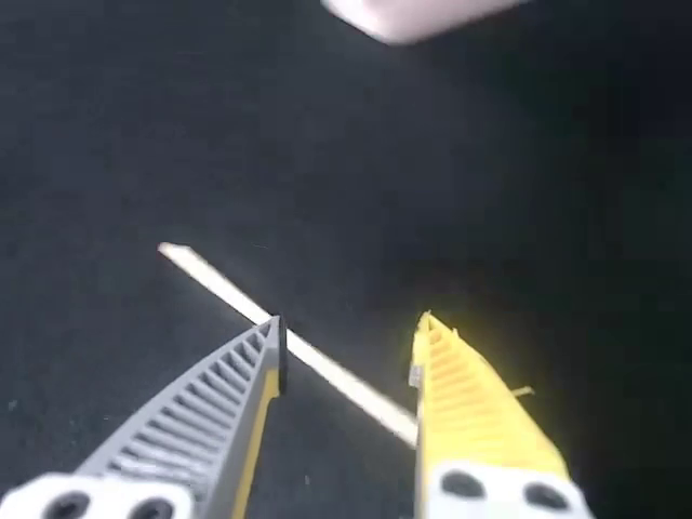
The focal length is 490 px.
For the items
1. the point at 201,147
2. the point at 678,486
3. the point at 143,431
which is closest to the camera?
the point at 143,431

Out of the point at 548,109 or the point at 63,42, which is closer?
the point at 548,109

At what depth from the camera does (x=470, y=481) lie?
0.08 m

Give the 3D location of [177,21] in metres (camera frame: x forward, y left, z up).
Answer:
(0.214, 0.067, 0.100)

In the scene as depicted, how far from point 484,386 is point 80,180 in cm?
18.8

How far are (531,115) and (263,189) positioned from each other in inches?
4.15

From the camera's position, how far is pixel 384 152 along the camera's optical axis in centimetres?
19.0

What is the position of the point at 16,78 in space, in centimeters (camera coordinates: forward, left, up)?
(22.6, 14.5, 7.9)

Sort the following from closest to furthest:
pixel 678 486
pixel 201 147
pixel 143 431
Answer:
1. pixel 143 431
2. pixel 678 486
3. pixel 201 147

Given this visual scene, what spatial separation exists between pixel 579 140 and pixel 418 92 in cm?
6.1

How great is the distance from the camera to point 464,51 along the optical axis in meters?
0.19

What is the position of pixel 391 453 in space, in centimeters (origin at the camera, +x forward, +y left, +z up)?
(17.6, -2.1, -7.2)

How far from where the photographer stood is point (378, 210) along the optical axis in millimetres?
188

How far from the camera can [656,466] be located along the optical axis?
162 mm

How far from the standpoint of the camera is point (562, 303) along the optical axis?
0.565 feet

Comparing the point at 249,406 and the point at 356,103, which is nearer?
the point at 249,406

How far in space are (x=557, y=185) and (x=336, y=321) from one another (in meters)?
0.09

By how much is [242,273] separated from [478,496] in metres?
0.14

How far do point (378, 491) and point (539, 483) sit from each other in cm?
11.3

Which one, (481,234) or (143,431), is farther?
(481,234)

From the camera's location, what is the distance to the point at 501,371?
174mm

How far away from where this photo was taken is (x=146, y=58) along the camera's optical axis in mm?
215

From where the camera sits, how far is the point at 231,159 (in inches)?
7.91
